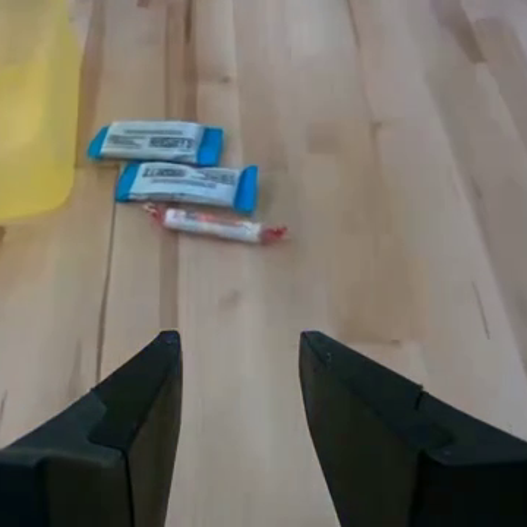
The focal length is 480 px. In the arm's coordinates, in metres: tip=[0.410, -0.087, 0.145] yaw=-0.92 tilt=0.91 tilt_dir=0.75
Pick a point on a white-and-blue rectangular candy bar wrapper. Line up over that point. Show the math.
White-and-blue rectangular candy bar wrapper: pixel (248, 183)
Spot straight below the gripper: (258, 463)
Gap right in the picture ~ 0.005 m (measured in the arm's xy plane; from this camera angle, the point appears left of the landing spot)
Gap up in the picture ~ 0.165 m
Picture right, in the arm's axes = (cos(yaw), sin(yaw)) = (cos(-0.92), sin(-0.92)) = (0.606, -0.796)
Picture up, in the arm's axes = (-sin(yaw), cos(yaw)) = (0.796, 0.606)
Move = gap right * picture right + gap up * picture up = 0.005 * (0.606, -0.796) + 0.165 * (0.796, 0.606) = (0.134, 0.096) m
Target = tip + move = (0.410, -0.087) + (0.134, 0.096) = (0.544, 0.009) m
Length of the move = sqrt(0.134**2 + 0.096**2) = 0.165 m
Lined up to begin with (within 0.02 m)? 0.165 >= 0.02, so no
